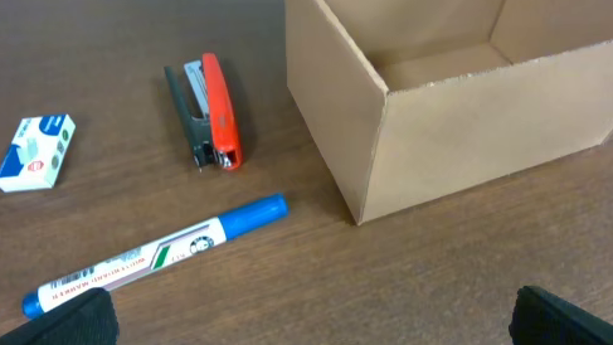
Verify: width of the small white-and-blue packet > 3 inches? (Y/N) -> N
The small white-and-blue packet — how long is it? Reply in plain English. -> I'd say 2.1 inches.
which one closer to camera, the blue-capped marker or the red-and-black stapler? Reply in plain English. -> The blue-capped marker is nearer.
If I drew a straight line from the small white-and-blue packet at pixel column 34, row 152 to the red-and-black stapler at pixel column 209, row 112, how long would it be? Reply in plain English. -> Around 4.3 inches, point to point.
